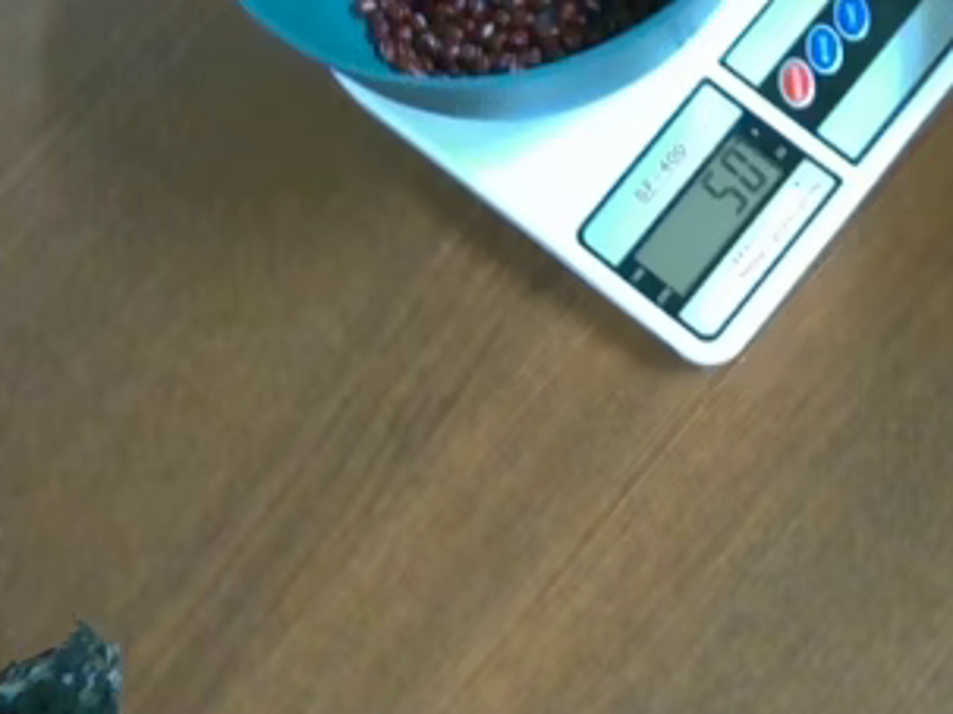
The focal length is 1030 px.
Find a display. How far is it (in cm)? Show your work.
Position in the image: (737, 180)
Opposite edges: (658, 275), (759, 155)
Size in the image = √((759 - 658)² + (275 - 155)²) = 157 px
Real size ≈ 5.0 cm
Distance = focal length × real size / size in the image = 1030 × 5.0 / 157 = 32.8 cm
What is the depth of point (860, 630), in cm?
30.8
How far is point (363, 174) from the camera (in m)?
0.36
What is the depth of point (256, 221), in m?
0.36
